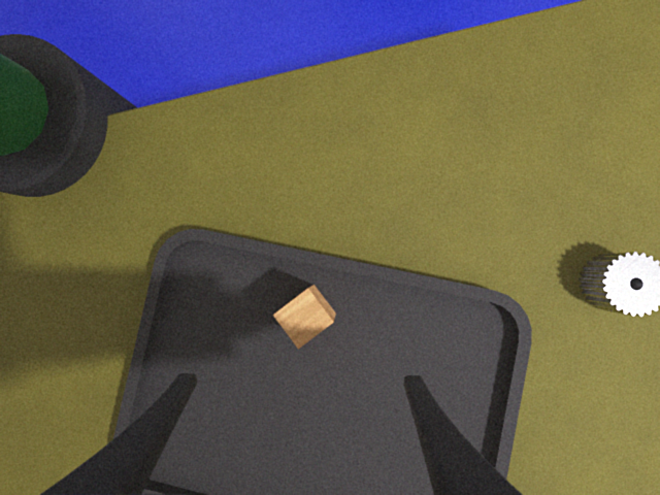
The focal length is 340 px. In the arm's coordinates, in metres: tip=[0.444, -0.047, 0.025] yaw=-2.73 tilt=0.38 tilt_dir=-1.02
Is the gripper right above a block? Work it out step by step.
Block: pixel (305, 317)
Spot straight below the gripper: (316, 340)
Error right in the picture ~ -0.003 m
Error up in the picture ~ 0.018 m
Picture right, in the arm's axes = (cos(yaw), sin(yaw)) = (cos(-2.73), sin(-2.73)) = (-0.916, -0.400)
Picture up, in the arm's axes = (-sin(yaw), cos(yaw)) = (0.400, -0.916)
Move = error right * picture right + error up * picture up = -0.003 * (-0.916, -0.400) + 0.018 * (0.400, -0.916) = (0.010, -0.015) m
Target = tip + move = (0.444, -0.047) + (0.010, -0.015) = (0.454, -0.062) m
Length of the move = sqrt(0.010**2 + (-0.015)**2) = 0.018 m
Lined up (within 0.02 m)? 0.018 < 0.02, so yes
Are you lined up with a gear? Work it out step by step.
Gear: pixel (615, 278)
Spot straight below the gripper: (316, 340)
Error right in the picture ~ 0.149 m
Error up in the picture ~ 0.038 m
Picture right, in the arm's axes = (cos(yaw), sin(yaw)) = (cos(-2.73), sin(-2.73)) = (-0.916, -0.400)
Picture up, in the arm's axes = (-sin(yaw), cos(yaw)) = (0.400, -0.916)
Move = error right * picture right + error up * picture up = 0.149 * (-0.916, -0.400) + 0.038 * (0.400, -0.916) = (-0.121, -0.094) m
Target = tip + move = (0.444, -0.047) + (-0.121, -0.094) = (0.323, -0.141) m
Length of the move = sqrt((-0.121)**2 + (-0.094)**2) = 0.153 m
Lined up (within 0.02 m)? 0.153 >= 0.02, so no
